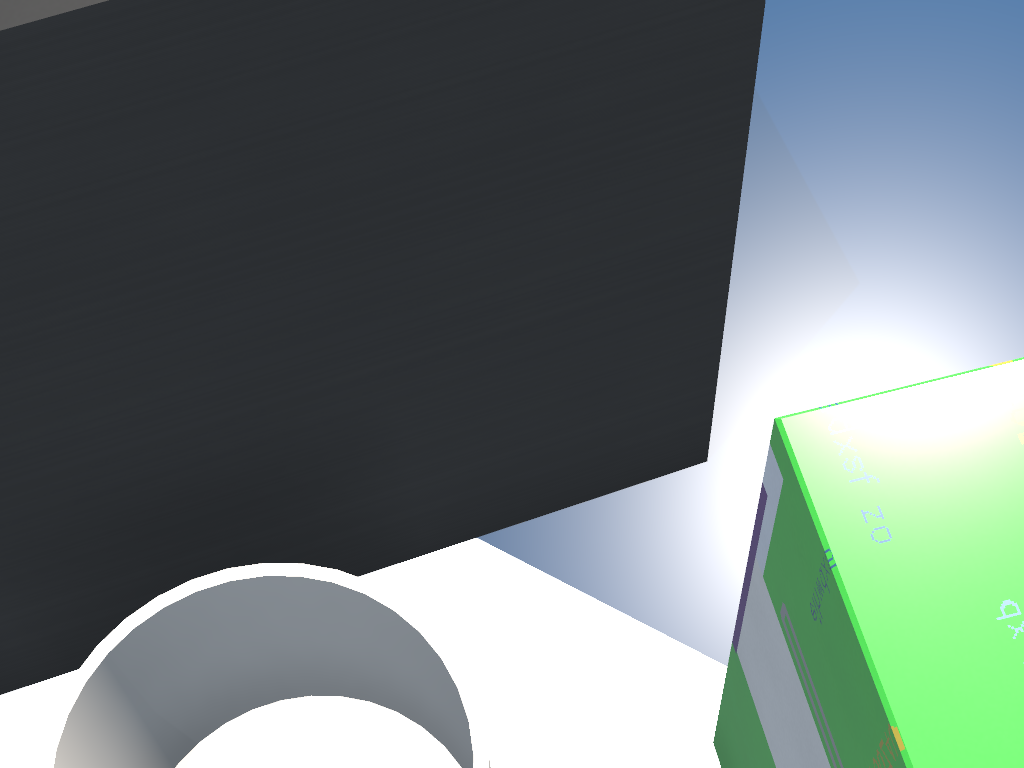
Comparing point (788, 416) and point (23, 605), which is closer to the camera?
point (788, 416)

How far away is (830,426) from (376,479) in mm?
153

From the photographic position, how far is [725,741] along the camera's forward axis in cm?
41.1

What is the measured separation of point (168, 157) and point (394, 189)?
0.045 meters

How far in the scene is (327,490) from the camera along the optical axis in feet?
1.349

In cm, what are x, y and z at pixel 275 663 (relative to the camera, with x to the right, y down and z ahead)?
(-5.5, 6.5, 41.4)

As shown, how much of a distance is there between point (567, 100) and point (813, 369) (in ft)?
0.599

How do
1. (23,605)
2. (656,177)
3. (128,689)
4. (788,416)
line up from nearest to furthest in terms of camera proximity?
(788,416), (656,177), (128,689), (23,605)

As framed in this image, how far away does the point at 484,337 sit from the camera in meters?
0.378

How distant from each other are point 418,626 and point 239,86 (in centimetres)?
12.8

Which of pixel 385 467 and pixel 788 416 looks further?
pixel 385 467

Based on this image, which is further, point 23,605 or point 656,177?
point 23,605

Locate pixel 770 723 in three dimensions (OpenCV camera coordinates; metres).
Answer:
(0.051, 0.067, 0.352)

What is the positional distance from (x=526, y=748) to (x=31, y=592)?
123mm

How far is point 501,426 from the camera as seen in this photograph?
41.4 cm

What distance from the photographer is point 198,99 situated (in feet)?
0.941

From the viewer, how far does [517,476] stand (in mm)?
438

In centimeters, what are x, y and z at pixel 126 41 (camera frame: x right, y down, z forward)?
(-5.9, -5.2, 27.1)

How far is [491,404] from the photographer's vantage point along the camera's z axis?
15.87 inches

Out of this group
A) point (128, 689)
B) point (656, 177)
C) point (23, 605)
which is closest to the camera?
point (656, 177)

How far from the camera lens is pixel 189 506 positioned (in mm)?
396

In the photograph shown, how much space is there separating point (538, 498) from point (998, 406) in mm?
182

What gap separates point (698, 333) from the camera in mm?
408
